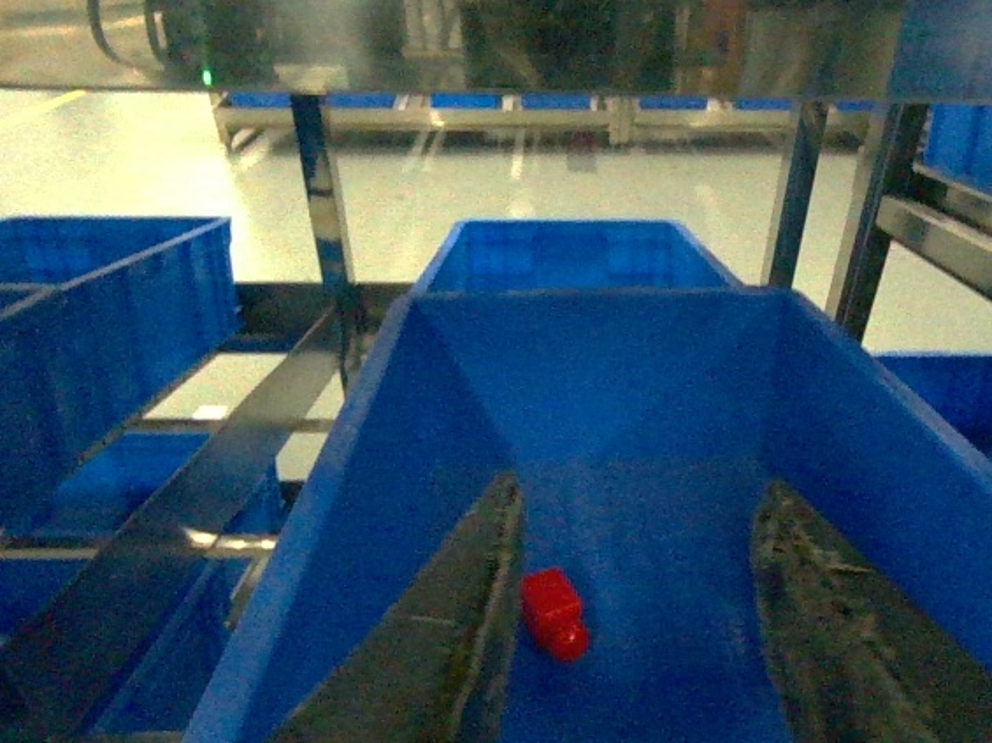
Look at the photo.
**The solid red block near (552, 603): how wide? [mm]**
37 mm

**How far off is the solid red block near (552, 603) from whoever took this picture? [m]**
0.458 m

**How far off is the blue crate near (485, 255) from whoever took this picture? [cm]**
102.1 cm

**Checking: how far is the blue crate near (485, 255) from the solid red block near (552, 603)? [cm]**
64.3 cm

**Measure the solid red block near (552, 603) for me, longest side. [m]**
0.058 m

